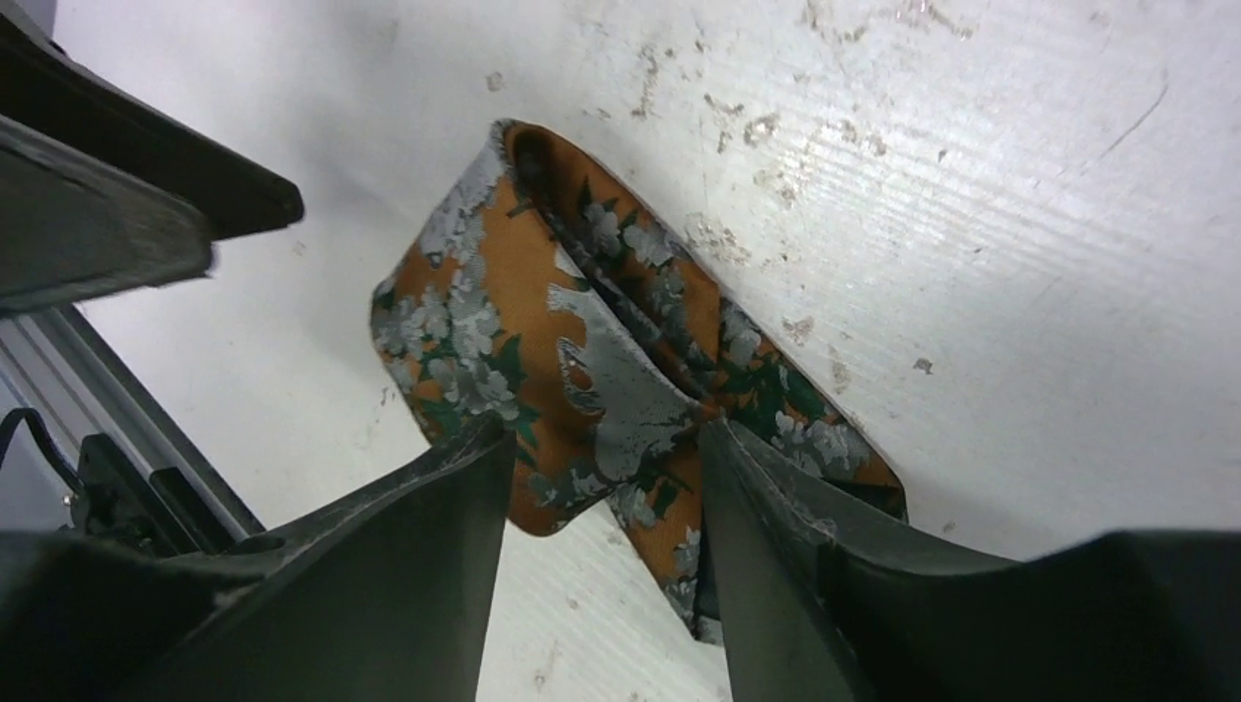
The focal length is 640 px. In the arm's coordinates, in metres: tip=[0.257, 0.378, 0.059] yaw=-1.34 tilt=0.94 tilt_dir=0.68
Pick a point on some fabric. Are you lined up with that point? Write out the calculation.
Fabric: at (553, 321)
Spot straight below the gripper: (622, 422)
Error right in the picture ≈ -0.012 m
Error up in the picture ≈ 0.026 m
Picture right, in the arm's axes = (cos(yaw), sin(yaw)) = (cos(-1.34), sin(-1.34)) = (0.229, -0.973)
Picture up, in the arm's axes = (-sin(yaw), cos(yaw)) = (0.973, 0.229)
Move = error right × picture right + error up × picture up = -0.012 × (0.229, -0.973) + 0.026 × (0.973, 0.229) = (0.023, 0.018) m
Goal = tip + move = (0.257, 0.378) + (0.023, 0.018) = (0.280, 0.396) m
Length of the move = √(0.023² + 0.018²) = 0.029 m
Lined up (within 0.02 m)? 0.029 ≥ 0.02, so no
